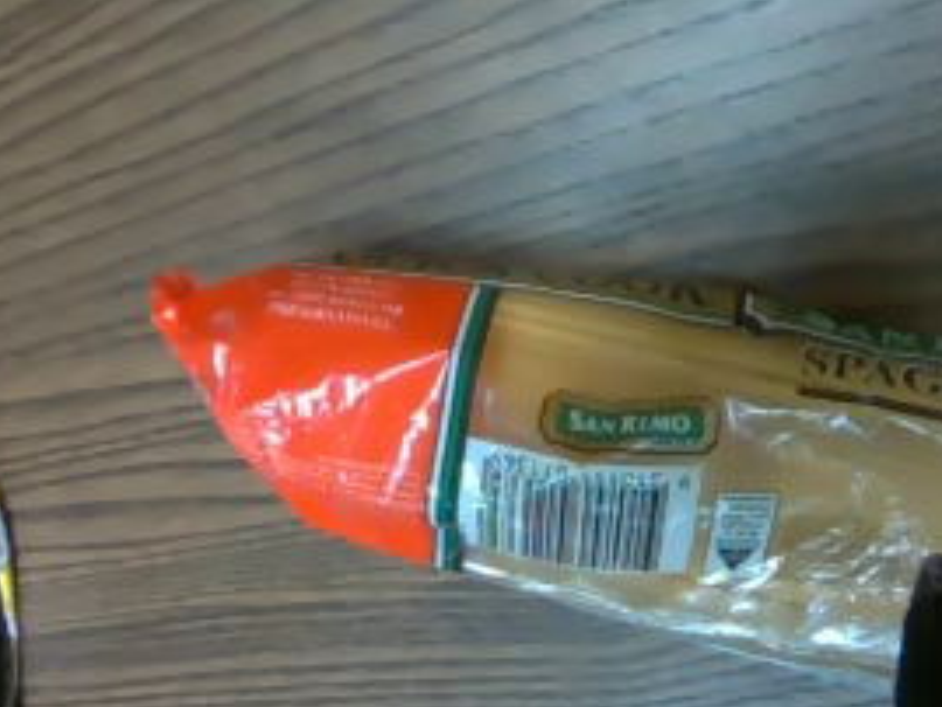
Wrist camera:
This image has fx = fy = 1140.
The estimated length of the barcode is 1.6 inches.
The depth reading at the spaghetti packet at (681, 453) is 8.0 inches.
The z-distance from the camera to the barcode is 8.3 inches.
